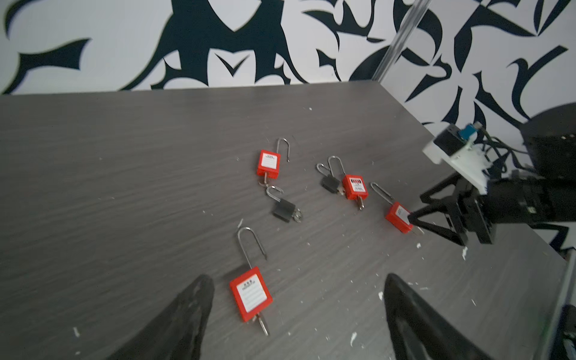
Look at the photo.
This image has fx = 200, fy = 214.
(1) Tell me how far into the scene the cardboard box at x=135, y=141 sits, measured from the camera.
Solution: I can't tell, because I don't see any cardboard box.
(2) table visible? Reply YES or NO.
Solution: YES
(3) What is the depth value of the surface at x=187, y=58?
Solution: The surface at x=187, y=58 sits about 43.8 centimetres away.
